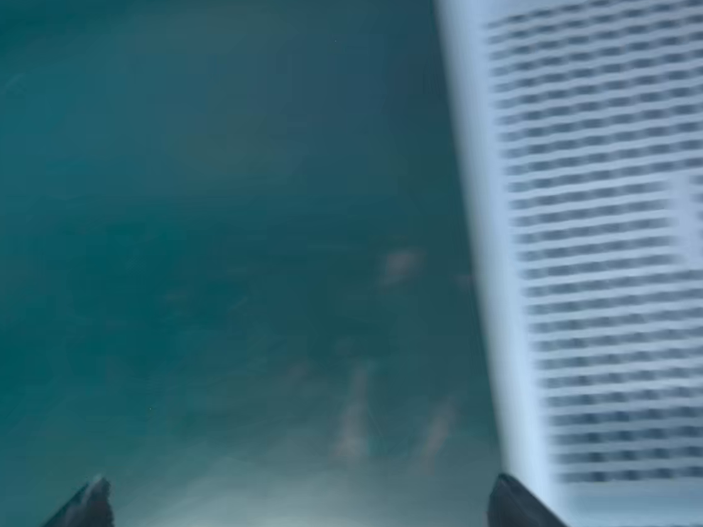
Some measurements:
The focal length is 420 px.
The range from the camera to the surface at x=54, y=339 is 26 cm.
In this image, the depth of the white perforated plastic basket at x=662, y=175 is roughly 27 cm.
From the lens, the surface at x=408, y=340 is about 26 cm away.
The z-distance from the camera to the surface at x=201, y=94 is 27 cm.
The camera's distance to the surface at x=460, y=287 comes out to 26 cm.
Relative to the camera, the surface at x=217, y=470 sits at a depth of 25 cm.
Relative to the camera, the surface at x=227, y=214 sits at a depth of 27 cm.
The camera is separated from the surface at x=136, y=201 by 27 cm.
